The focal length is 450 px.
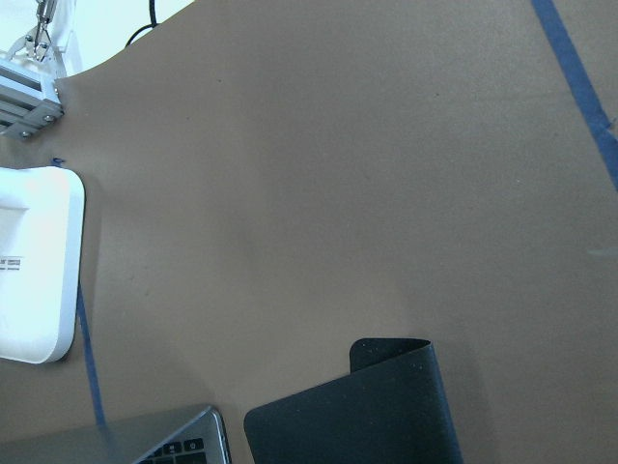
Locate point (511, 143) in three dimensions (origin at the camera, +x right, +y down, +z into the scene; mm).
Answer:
(116, -50, 257)

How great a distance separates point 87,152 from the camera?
0.402 meters

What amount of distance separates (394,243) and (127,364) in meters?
0.236

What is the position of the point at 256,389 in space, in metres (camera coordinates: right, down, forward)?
(-0.037, 0.110, 0.309)

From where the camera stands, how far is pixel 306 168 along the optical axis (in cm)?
31.1

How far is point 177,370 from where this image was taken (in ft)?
1.109

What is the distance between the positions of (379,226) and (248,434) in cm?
16.7

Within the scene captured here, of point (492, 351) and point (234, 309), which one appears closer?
point (492, 351)

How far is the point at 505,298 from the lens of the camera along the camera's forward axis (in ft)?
0.822

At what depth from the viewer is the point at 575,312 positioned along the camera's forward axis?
0.774 ft

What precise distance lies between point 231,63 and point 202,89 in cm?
3.2

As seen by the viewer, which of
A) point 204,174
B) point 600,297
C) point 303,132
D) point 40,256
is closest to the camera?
point 600,297

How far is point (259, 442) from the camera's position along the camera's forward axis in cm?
30.0

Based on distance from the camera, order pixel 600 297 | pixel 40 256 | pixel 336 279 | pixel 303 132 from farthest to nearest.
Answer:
1. pixel 40 256
2. pixel 303 132
3. pixel 336 279
4. pixel 600 297

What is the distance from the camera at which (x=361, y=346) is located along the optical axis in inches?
11.05

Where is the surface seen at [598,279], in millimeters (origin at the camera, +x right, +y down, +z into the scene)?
(151, 26, 233)

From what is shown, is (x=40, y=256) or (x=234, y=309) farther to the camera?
(x=40, y=256)

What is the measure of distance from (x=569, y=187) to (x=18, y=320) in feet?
1.410

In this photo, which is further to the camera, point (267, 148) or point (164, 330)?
point (164, 330)

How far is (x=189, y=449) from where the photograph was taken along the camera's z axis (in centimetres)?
31.3

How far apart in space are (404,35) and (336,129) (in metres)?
0.074

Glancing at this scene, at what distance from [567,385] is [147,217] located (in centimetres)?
31.3

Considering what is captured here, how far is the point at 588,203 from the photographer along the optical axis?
9.39 inches
